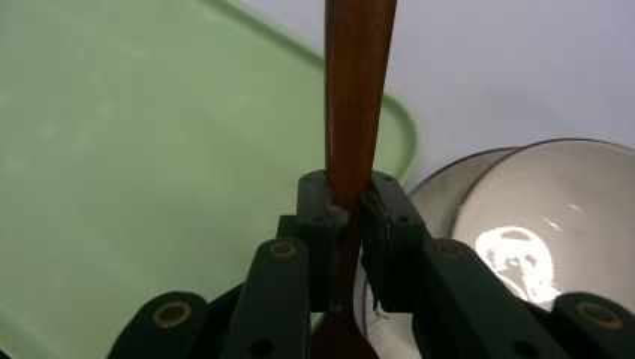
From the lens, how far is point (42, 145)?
230mm

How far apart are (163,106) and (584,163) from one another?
0.248 metres

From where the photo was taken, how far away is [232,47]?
0.232 meters

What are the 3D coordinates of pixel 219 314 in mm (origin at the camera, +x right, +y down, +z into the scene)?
(-19, 27, 64)

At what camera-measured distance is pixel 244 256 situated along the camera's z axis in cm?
21.1

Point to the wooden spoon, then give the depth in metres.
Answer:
(357, 90), 0.081 metres

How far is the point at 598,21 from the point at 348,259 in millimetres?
259

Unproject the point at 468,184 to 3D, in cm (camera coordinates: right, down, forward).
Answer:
(9.0, 0.3, 19.3)

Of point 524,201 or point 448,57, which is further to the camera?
point 448,57

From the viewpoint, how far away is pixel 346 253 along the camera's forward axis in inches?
4.01

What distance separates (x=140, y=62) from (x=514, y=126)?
0.266m

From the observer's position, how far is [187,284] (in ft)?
0.690

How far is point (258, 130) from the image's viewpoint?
0.222 metres

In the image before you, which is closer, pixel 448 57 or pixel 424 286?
pixel 424 286

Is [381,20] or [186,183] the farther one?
[186,183]

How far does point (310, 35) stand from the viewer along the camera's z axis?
0.767ft

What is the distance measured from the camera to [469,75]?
22.4 centimetres

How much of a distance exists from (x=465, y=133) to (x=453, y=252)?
16.7 cm
